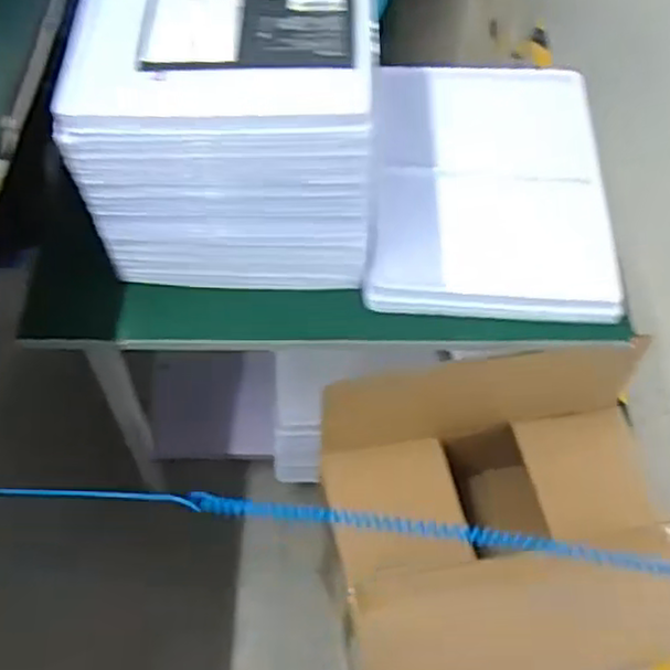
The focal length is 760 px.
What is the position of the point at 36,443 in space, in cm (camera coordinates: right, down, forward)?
(-46.2, 16.8, 117.2)

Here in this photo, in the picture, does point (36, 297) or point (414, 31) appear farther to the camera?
point (414, 31)

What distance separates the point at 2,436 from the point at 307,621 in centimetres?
52.6

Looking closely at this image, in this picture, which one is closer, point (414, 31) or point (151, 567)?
point (151, 567)

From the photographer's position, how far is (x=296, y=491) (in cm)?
113.1

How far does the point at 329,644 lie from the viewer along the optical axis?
98.7 cm

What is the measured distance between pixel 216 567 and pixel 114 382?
40.0 cm

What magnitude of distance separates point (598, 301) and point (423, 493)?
0.27 metres

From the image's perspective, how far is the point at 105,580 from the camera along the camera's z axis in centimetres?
103.2

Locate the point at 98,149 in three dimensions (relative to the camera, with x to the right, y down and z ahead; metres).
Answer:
(-0.187, -0.146, 0.598)

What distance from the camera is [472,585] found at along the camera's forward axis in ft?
3.41

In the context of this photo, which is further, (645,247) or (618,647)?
(645,247)

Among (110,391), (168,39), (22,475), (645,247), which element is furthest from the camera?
(645,247)

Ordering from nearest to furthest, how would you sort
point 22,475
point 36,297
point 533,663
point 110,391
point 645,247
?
point 36,297
point 110,391
point 533,663
point 22,475
point 645,247

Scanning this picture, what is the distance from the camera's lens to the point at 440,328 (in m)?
0.83

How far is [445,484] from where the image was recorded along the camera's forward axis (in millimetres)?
822

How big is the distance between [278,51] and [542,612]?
81.9 centimetres

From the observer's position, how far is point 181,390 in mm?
1091

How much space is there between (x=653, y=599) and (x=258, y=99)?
2.919 feet

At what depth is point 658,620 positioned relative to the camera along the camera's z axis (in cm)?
105.9

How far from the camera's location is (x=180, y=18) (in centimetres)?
62.9

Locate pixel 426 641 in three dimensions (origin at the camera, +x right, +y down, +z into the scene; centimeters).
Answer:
(11.9, 40.0, 99.5)

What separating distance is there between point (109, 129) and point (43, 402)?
71.3cm
